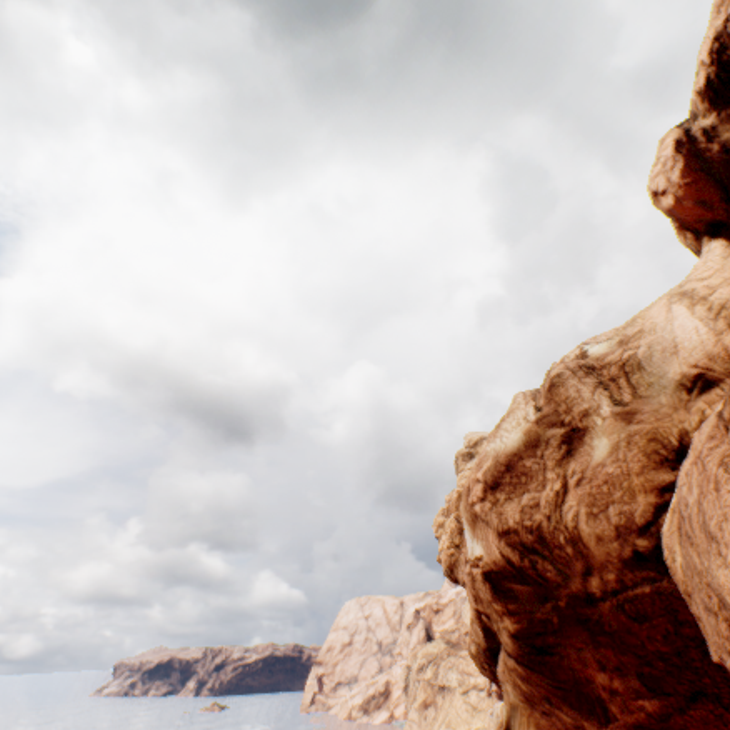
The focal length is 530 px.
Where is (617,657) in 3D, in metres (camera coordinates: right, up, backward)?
(8.33, -9.56, -17.90)

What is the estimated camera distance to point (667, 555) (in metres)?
14.5

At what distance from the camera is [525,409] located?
20.0 m

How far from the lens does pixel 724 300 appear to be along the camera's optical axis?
15053mm

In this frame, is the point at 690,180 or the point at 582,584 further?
the point at 582,584

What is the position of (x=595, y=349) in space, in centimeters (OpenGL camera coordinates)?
(802, 60, -1835)

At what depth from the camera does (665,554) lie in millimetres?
14554

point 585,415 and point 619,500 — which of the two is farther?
point 585,415

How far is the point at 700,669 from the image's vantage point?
16.5 meters

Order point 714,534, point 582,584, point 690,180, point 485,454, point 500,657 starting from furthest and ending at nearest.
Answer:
1. point 500,657
2. point 485,454
3. point 582,584
4. point 690,180
5. point 714,534

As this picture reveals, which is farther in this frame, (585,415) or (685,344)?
(585,415)

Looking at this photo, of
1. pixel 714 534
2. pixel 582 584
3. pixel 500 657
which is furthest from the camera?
pixel 500 657

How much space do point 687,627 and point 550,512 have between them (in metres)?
4.89

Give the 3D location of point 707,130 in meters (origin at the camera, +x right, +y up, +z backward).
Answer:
(11.01, 7.55, -16.62)

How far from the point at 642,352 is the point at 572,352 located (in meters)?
2.43

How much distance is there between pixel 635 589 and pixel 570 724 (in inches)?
263

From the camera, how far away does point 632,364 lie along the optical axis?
1735 cm

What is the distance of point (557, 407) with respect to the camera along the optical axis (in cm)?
1881

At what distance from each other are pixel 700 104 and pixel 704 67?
1.16 m

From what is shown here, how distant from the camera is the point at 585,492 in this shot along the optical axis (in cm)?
1747

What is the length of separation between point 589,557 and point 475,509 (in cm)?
441

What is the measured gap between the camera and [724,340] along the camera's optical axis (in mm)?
14797

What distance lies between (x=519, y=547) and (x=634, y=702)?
5822mm
